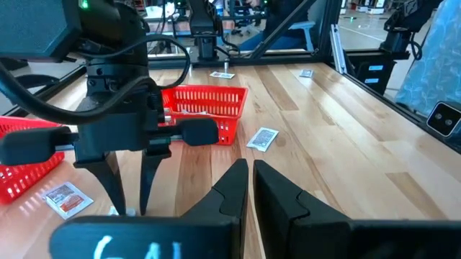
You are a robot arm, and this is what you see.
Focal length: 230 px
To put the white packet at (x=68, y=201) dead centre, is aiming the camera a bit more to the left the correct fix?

yes

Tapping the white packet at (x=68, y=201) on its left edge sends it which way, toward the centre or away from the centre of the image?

toward the centre

